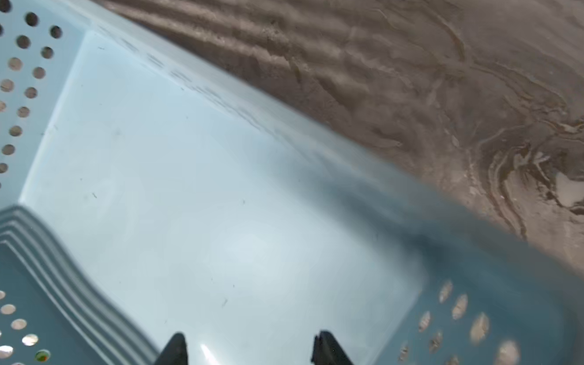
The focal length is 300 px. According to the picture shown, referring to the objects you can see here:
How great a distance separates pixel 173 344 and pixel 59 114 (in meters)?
0.21

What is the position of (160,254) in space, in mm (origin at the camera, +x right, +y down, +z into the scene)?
(-94, 48, 202)

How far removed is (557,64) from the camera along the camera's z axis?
20.4 centimetres

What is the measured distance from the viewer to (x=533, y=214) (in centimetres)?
21.4

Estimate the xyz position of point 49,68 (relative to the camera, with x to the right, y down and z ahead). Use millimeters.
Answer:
(-175, -77, 193)

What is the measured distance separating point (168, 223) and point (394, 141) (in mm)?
163

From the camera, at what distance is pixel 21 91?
0.19 m

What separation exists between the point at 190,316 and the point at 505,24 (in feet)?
0.90

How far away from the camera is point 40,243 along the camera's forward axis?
211 mm

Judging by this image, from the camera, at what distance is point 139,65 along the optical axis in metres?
0.20

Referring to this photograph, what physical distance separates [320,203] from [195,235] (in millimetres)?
87

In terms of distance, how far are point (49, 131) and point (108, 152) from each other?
0.186 ft

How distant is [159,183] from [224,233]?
0.189 feet

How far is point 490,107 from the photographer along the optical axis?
0.675 ft

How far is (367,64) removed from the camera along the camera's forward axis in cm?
20.2

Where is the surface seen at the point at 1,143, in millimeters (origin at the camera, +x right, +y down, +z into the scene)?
(-208, -26, 188)

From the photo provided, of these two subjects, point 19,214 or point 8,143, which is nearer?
point 8,143

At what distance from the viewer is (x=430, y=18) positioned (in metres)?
0.20

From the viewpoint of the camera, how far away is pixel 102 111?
0.20 metres
